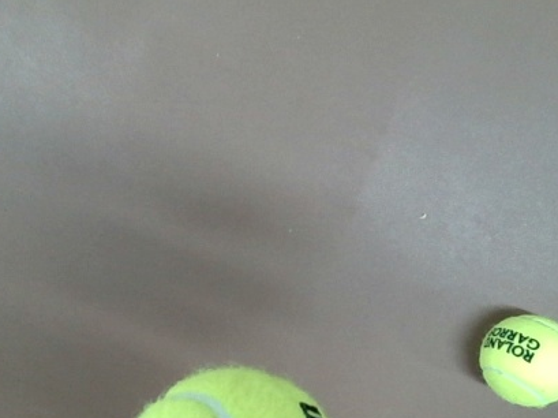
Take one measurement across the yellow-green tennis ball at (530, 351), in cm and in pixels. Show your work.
Physical size: about 6.6 cm
Endpoints: (530, 314), (530, 406)
Size in the image = 406 - 314 = 92 px
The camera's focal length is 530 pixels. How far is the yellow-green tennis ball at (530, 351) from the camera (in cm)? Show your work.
Depth = focal length * physical size / size in the image = 530 * 6.6 / 92 = 38.0 cm
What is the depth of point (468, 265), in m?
0.422
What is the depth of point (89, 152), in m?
0.455
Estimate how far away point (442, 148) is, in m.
0.411
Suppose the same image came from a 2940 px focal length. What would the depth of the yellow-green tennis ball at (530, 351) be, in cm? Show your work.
Depth = focal length * physical size / size in the image = 2940 * 6.6 / 92 = 210.9 cm
